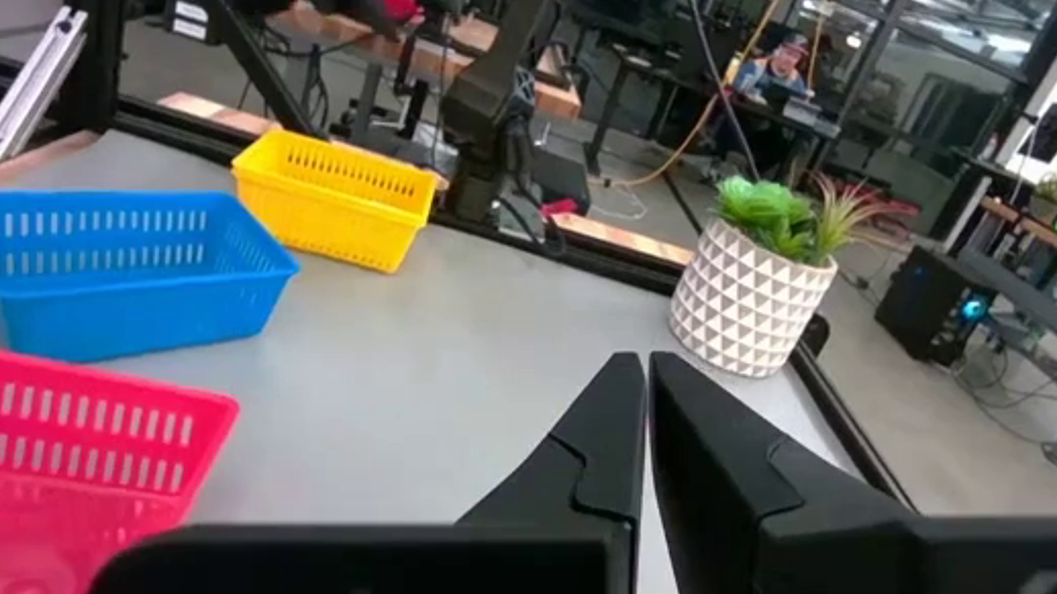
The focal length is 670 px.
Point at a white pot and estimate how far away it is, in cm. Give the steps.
Pixel: (747, 297)
Edges: (685, 268), (804, 327)
Apparent size = sqrt((804 - 685)^2 + (327 - 268)^2) = 133 px
Real size ≈ 12.5 cm
Distance = focal length * real size / apparent size = 670 * 12.5 / 133 = 63.0 cm
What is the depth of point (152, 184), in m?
0.557
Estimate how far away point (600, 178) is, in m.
3.905
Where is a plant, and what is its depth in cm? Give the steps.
Pixel: (800, 229)
Edges: (727, 221), (864, 221)
Apparent size = 864 - 727 = 137 px
Real size ≈ 12.8 cm
Distance = focal length * real size / apparent size = 670 * 12.8 / 137 = 62.6 cm
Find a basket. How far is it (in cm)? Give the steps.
Pixel: (339, 199)
Edges: (235, 174), (424, 224)
Apparent size = sqrt((424 - 235)^2 + (224 - 174)^2) = 196 px
Real size ≈ 14.3 cm
Distance = focal length * real size / apparent size = 670 * 14.3 / 196 = 48.9 cm
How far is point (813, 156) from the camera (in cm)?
462.3
